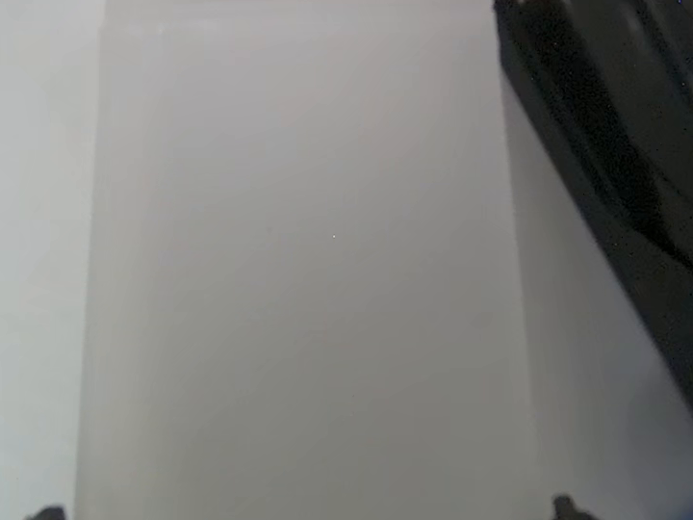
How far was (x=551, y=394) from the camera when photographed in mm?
125

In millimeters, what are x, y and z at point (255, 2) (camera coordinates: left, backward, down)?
(19, -124, -48)

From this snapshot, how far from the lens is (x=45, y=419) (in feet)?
0.39

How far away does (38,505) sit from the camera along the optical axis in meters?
0.12

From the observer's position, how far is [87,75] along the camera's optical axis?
13.1 cm

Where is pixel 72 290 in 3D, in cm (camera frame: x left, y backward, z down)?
(5.4, -12.4, 0.5)

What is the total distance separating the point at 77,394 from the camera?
121 mm

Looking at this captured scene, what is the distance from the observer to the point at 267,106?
120 mm

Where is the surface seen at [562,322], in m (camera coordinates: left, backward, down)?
(-0.040, -0.128, 0.010)

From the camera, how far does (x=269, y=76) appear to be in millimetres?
121

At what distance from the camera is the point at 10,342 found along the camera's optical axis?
12.1cm

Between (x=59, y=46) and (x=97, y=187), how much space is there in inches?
1.38

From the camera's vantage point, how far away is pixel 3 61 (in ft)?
0.42

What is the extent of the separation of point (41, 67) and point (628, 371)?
0.13 metres
